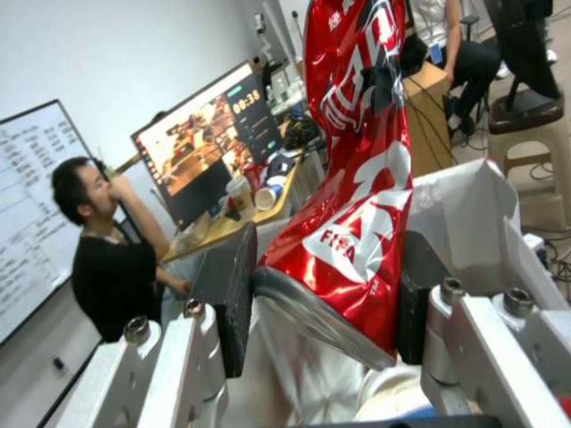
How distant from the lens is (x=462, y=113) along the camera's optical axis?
2.286 m

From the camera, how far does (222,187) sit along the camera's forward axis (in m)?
1.319

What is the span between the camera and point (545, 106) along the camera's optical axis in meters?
1.280

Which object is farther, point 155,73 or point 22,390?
point 155,73

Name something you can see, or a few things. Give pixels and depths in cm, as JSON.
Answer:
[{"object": "can", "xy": [351, 195], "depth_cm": 9.9}]

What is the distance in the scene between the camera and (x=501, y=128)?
1371 millimetres

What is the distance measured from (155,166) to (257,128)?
487mm

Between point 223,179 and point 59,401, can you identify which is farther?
point 59,401

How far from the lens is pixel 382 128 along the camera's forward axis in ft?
0.311

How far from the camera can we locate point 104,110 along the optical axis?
2.532 meters

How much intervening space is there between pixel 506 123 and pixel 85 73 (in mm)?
3018

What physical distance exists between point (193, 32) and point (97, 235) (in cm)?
313.5

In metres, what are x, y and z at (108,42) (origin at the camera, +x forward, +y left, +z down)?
(2.673, 1.664, -1.243)

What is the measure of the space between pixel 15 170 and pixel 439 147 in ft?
8.388

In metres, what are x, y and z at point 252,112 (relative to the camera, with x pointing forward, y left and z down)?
(1.392, 0.160, -0.386)

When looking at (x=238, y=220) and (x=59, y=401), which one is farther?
(x=59, y=401)

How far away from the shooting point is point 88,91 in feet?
7.992

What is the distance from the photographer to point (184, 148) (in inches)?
48.77
